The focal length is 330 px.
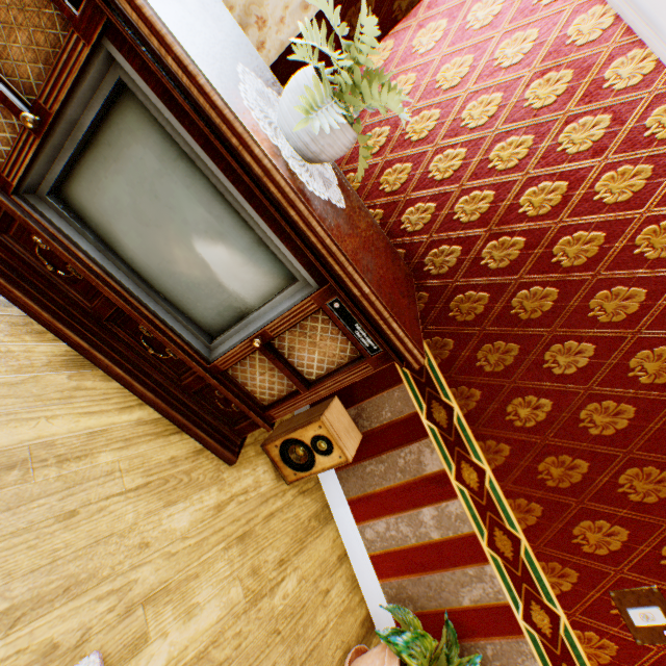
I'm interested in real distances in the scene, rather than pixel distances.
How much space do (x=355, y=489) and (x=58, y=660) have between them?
1762 millimetres

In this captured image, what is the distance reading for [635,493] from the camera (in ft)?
5.65

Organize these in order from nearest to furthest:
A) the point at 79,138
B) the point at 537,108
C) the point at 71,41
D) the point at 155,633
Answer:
the point at 71,41, the point at 79,138, the point at 155,633, the point at 537,108

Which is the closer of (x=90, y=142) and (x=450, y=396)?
(x=90, y=142)

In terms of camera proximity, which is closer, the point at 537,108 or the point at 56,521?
the point at 56,521

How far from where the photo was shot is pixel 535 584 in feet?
6.34

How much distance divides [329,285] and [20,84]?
131cm

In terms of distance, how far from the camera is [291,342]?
5.44ft

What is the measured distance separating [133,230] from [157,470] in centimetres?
120

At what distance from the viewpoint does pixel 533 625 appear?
6.34ft

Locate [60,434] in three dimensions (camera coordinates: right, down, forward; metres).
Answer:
(-1.21, 0.45, 1.48)

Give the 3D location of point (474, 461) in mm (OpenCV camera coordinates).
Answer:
(894, 815, 2111)

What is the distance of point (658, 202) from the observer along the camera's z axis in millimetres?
1703

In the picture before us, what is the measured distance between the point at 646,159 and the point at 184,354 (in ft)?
8.50

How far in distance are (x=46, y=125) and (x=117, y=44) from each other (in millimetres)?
412

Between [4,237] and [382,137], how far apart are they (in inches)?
91.6

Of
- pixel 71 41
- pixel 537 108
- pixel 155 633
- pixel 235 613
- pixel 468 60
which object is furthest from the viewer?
pixel 468 60

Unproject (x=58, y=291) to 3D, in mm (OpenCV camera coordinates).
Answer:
(-1338, -201, 1625)

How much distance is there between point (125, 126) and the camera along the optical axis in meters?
1.26

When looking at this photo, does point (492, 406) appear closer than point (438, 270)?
Yes

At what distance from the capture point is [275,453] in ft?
7.70

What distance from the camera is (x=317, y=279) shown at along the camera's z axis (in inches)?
56.2

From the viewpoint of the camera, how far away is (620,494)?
5.74ft
